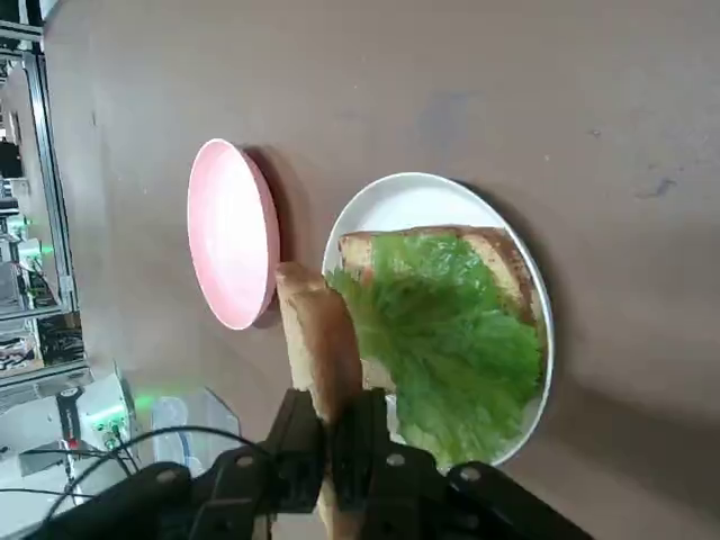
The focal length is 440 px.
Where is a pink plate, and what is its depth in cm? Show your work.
Location: (233, 235)
Edge pixels: (233, 145), (233, 329)
Apparent size = 329 - 145 = 184 px
Real size ~ 19.1 cm
Depth = focal length * real size / apparent size = 440 * 19.1 / 184 = 45.7 cm
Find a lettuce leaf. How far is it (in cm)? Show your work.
Location: (433, 320)
Edge pixels: (394, 234), (501, 451)
Apparent size = sqrt((501 - 394)**2 + (451 - 234)**2) = 242 px
Real size ~ 13.0 cm
Depth = focal length * real size / apparent size = 440 * 13.0 / 242 = 23.6 cm
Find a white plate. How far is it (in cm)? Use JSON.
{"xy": [398, 201], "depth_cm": 28.1}
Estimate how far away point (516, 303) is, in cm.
20.5
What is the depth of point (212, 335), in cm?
60.3
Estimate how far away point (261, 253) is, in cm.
44.3
